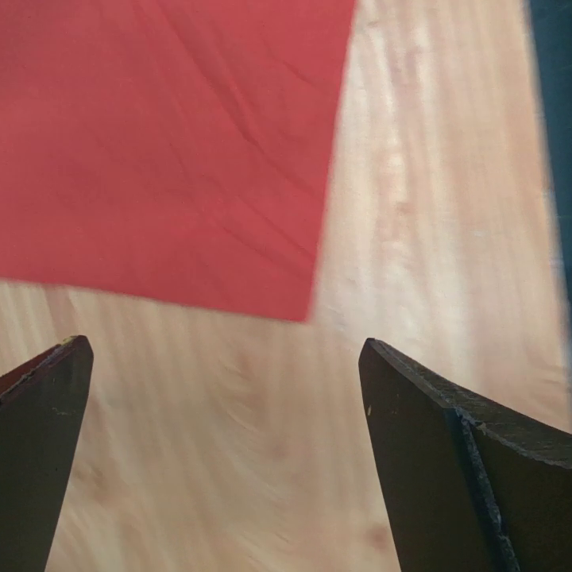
### Am I, at my fingertips, closer than 78 millimeters to the red napkin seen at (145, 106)?
Nope

